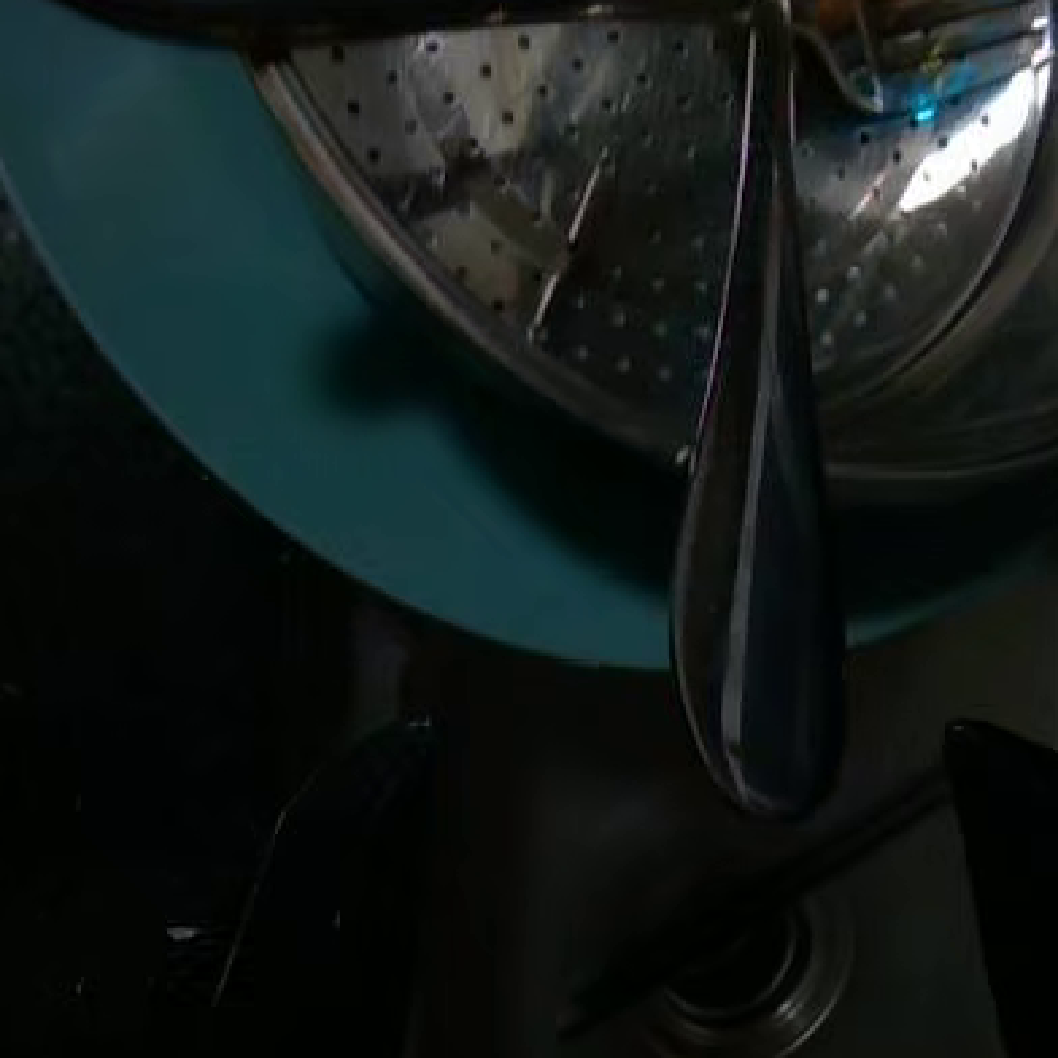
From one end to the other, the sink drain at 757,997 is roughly 9 cm.
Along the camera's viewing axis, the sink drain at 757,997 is 43 cm out.
